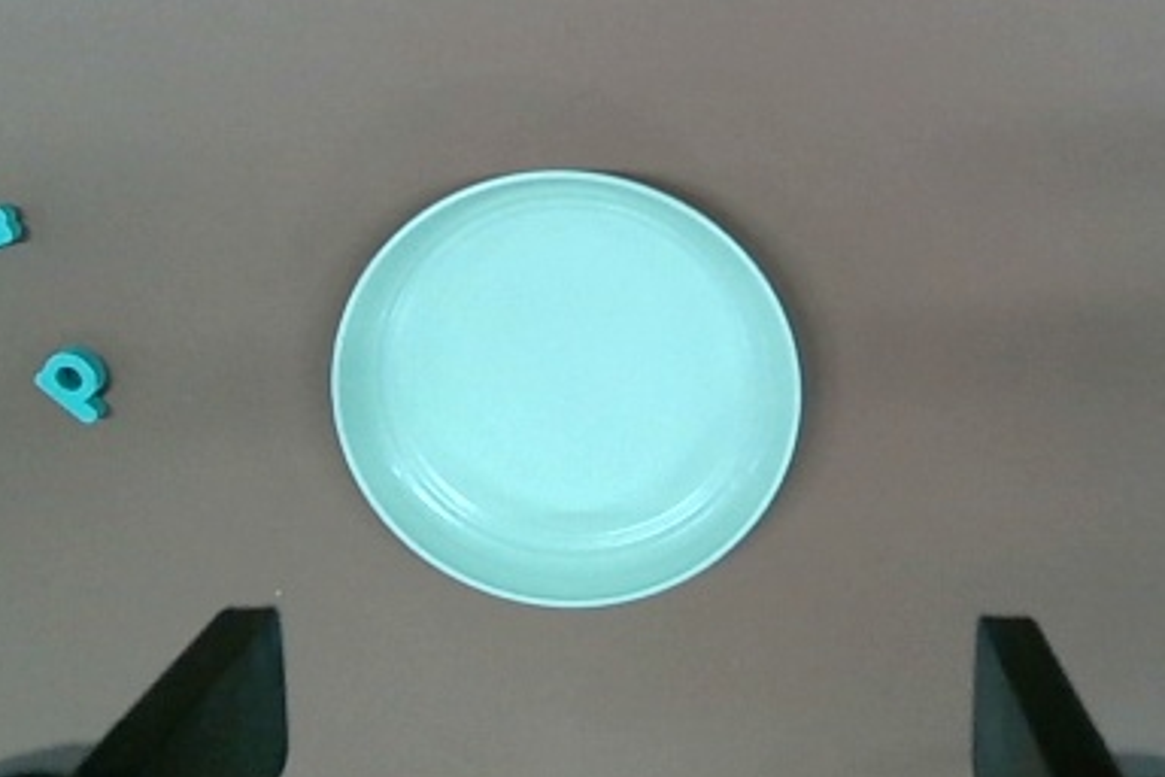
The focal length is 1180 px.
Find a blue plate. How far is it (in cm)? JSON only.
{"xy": [565, 359], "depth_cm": 51.5}
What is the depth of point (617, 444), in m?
0.524
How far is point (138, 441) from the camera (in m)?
0.530
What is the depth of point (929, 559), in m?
0.542
